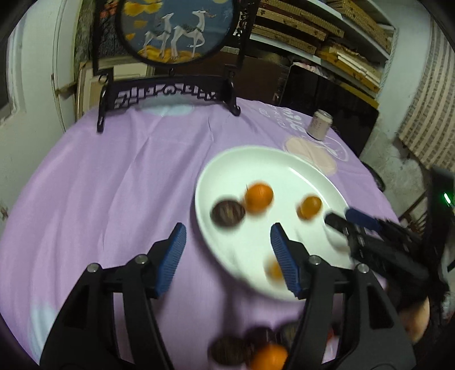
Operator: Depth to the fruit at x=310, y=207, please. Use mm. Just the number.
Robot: 235
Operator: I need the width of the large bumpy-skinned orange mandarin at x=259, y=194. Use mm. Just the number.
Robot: 38
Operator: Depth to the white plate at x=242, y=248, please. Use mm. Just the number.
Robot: 197
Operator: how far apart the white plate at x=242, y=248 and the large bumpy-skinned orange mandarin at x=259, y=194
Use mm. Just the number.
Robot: 71
